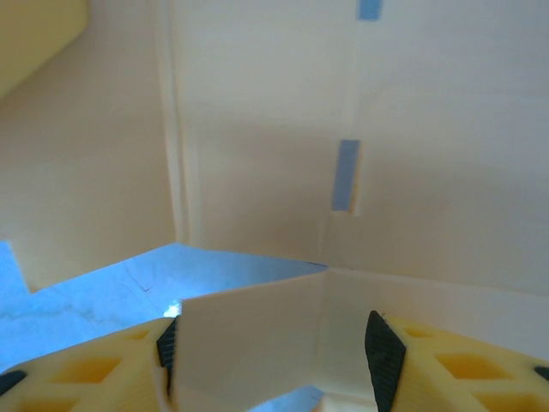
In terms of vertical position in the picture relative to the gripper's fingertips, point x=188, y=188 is further up.
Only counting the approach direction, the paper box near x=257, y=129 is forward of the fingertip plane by 0.020 metres.
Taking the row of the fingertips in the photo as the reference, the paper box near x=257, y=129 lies above it.
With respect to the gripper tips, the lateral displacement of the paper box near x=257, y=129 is 0.005 metres left.
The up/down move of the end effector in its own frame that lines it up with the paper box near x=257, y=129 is 0.052 metres up.
